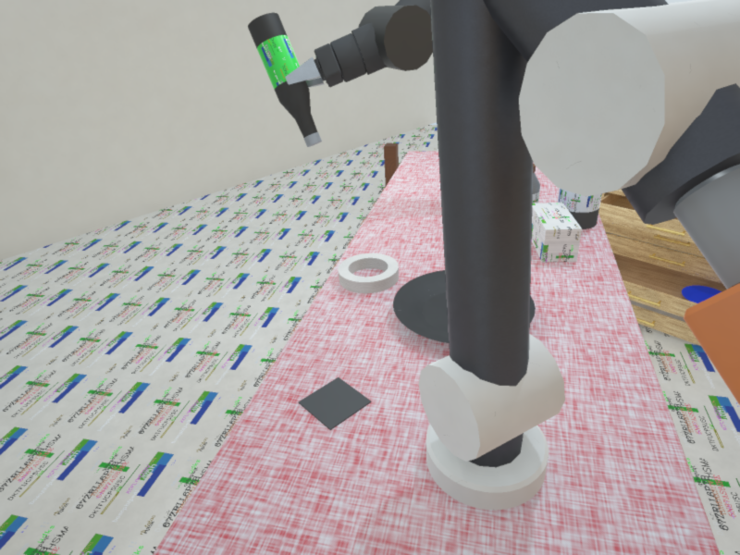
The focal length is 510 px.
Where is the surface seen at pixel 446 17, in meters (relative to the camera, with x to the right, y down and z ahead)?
(0.055, -0.189, 0.367)

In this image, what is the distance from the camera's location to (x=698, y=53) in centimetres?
26.1

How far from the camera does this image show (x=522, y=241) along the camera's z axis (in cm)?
43.1

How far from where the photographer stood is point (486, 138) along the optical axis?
388 mm

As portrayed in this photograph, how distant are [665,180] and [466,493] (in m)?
0.375

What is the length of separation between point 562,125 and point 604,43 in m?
0.051

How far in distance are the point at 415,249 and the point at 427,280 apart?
0.537 ft

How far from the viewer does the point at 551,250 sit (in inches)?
38.09

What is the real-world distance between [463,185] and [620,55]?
162 millimetres

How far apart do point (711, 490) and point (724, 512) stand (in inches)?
2.68

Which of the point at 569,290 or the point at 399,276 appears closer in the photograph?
the point at 569,290

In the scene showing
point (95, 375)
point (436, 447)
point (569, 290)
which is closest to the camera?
point (436, 447)

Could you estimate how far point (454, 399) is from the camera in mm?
488

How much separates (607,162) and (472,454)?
31.2 centimetres

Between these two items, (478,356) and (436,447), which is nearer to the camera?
(478,356)

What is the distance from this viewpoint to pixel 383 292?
921 mm

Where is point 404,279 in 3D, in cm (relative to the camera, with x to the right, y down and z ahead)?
(6.6, 0.4, 95.7)

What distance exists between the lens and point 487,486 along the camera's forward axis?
51.3 cm

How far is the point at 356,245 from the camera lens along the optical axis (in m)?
1.100

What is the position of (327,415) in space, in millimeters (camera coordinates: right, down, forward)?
(-55, 180, 657)

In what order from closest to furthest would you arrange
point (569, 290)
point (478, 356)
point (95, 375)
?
point (478, 356) < point (569, 290) < point (95, 375)

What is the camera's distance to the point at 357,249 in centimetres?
108.3
